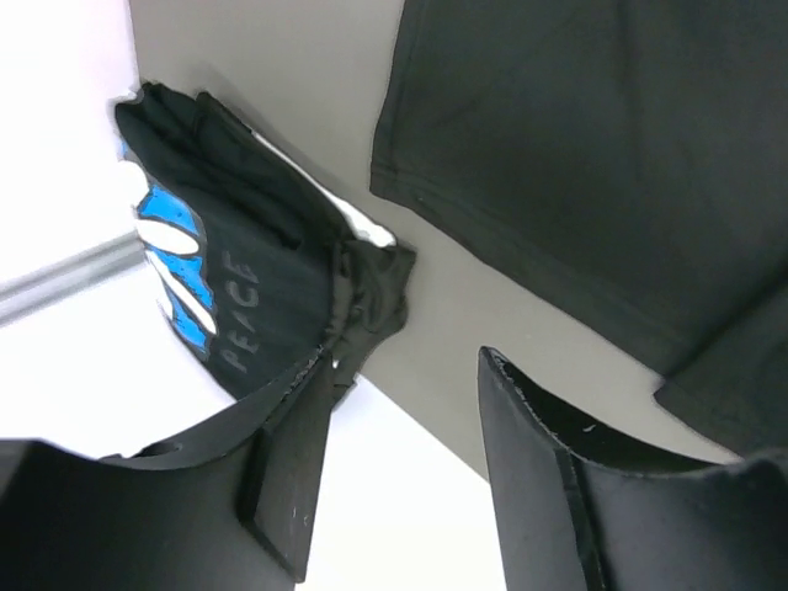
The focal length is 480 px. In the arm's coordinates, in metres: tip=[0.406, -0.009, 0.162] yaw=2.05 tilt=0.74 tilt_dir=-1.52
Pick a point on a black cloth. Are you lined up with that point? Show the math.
Black cloth: pixel (595, 144)
Spot straight below the gripper: (583, 214)
Error right in the picture ≈ 0.000 m
Error up in the picture ≈ 0.034 m
Picture right, in the arm's axes = (cos(yaw), sin(yaw)) = (cos(2.05), sin(2.05)) = (-0.461, 0.887)
Picture up, in the arm's axes = (-sin(yaw), cos(yaw)) = (-0.887, -0.461)
Move = error right × picture right + error up × picture up = 0.000 × (-0.461, 0.887) + 0.034 × (-0.887, -0.461) = (-0.030, -0.016) m
New position = tip + move = (0.406, -0.009) + (-0.030, -0.016) = (0.376, -0.025) m
Length of the move = √((-0.030)² + (-0.016)²) = 0.034 m
Lined up (within 0.02 m)? 0.034 ≥ 0.02, so no
